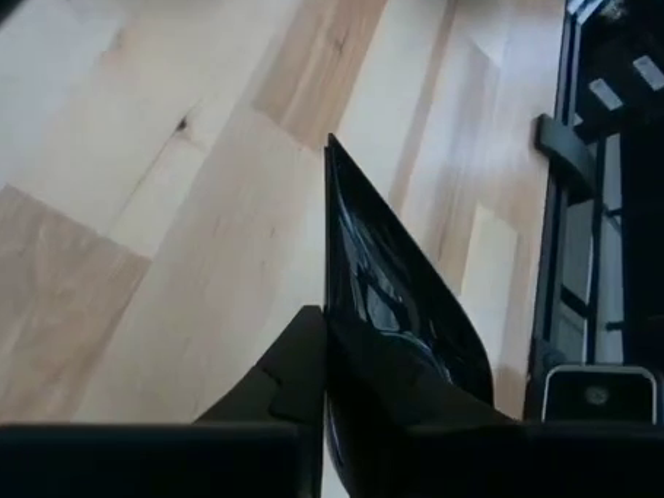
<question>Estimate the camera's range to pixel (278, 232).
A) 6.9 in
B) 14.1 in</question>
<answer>A</answer>
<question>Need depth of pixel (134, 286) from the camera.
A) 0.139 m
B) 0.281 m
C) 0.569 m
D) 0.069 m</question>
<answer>A</answer>
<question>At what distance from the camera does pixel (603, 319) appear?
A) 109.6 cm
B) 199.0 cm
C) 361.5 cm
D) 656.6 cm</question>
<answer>B</answer>
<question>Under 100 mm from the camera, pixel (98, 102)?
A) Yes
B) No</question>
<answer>B</answer>
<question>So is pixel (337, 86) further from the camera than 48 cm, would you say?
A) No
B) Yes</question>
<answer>A</answer>
